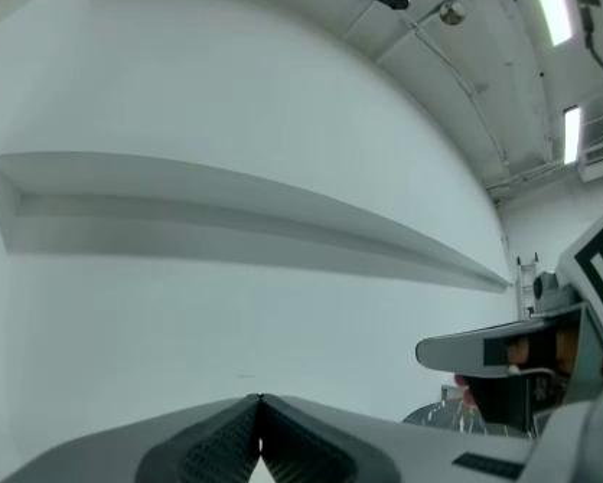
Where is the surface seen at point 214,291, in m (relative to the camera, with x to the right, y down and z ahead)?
(-0.203, 0.115, 0.471)

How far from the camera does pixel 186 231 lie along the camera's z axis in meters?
0.48

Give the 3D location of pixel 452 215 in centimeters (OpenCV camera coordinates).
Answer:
(89.2, -18.0, 123.1)

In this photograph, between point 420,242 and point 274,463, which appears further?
point 420,242

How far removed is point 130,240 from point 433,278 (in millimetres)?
1400

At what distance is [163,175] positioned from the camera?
387mm

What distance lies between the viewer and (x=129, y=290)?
359mm

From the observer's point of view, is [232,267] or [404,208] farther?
[404,208]

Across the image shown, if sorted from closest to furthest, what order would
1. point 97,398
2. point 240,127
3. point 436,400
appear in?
point 97,398
point 240,127
point 436,400

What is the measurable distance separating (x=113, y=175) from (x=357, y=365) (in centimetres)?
86.4

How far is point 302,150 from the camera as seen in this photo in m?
0.57

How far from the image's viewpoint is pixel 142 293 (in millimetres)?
373

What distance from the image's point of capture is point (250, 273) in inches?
21.29

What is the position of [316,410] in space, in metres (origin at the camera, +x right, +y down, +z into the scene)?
(0.010, 0.074, 0.080)

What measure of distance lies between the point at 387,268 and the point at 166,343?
0.85 meters

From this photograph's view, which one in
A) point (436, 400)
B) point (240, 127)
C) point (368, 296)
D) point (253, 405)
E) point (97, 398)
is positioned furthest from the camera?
point (436, 400)

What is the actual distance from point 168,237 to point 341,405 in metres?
0.72

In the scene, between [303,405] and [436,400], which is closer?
[303,405]

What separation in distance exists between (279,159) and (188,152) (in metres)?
0.21

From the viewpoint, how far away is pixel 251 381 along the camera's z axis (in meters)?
0.45

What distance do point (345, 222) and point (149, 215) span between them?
1.880ft

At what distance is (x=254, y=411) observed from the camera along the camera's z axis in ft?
0.26

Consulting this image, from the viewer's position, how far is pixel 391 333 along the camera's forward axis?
0.82 meters
